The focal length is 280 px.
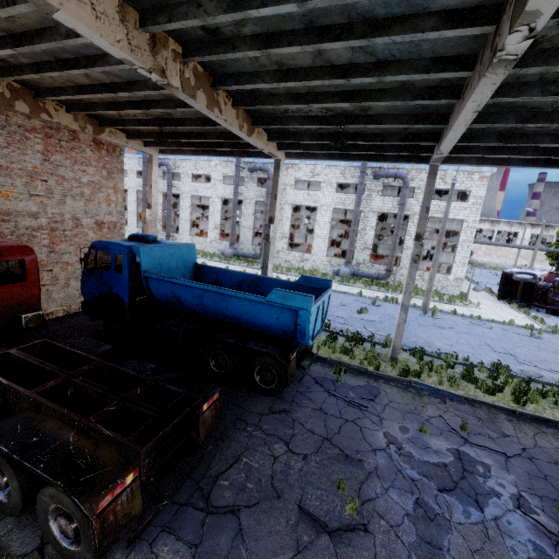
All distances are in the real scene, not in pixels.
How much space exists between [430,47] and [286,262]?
26.9m

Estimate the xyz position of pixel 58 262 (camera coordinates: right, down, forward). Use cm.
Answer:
(-921, -71, 1167)

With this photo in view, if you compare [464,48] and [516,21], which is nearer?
[516,21]

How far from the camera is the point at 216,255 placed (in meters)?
32.7

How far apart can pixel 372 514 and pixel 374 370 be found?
212 inches

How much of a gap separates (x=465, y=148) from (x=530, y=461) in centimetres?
898

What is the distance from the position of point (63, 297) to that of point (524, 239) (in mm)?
74026

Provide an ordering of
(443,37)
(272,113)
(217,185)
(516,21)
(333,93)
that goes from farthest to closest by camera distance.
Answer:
(217,185)
(272,113)
(333,93)
(443,37)
(516,21)

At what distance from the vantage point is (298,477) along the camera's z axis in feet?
18.8

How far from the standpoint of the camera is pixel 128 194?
38.6m

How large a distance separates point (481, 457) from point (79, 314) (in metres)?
15.2

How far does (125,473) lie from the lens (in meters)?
3.86

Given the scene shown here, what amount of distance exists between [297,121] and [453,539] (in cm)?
1041

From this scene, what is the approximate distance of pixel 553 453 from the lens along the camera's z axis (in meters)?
7.23

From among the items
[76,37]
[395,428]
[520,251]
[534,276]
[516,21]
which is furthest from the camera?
[520,251]

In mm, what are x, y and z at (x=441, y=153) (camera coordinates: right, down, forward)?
(4918, -3831, 8484)

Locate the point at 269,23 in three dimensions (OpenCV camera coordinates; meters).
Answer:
(-0.18, -4.57, 4.98)

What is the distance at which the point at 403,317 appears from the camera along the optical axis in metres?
10.9

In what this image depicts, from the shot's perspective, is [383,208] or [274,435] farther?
[383,208]

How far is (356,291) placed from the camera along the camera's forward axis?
2333 cm

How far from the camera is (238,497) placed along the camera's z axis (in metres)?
5.13

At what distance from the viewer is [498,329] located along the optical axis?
17203 mm

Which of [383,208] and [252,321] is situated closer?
[252,321]
